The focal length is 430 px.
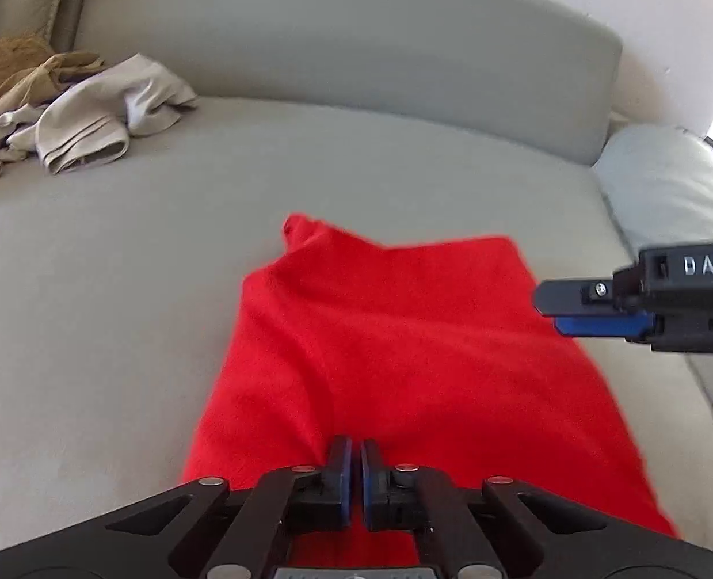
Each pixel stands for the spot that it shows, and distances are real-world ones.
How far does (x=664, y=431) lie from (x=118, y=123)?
582 millimetres

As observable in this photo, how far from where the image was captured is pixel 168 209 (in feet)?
1.046

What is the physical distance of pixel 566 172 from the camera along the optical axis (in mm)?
531

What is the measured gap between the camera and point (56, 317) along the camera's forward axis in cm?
21.9

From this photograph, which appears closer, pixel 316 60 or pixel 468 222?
pixel 468 222

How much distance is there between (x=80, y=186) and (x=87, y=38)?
0.401m

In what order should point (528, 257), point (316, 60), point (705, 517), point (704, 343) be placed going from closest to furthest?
point (704, 343)
point (705, 517)
point (528, 257)
point (316, 60)

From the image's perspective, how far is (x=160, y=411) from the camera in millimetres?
187

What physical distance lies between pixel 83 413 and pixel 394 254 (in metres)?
0.209

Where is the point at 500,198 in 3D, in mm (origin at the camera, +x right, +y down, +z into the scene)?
(150, -98, 423)

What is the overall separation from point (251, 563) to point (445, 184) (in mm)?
407

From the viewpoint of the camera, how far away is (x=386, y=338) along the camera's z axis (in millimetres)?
208

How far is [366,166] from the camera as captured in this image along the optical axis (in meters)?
0.418

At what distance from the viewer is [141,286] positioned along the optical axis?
0.827 feet

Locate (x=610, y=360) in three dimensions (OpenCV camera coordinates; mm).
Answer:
(193, 48, 279)

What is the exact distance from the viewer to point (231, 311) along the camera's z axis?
24.9cm

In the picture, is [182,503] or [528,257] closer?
[182,503]
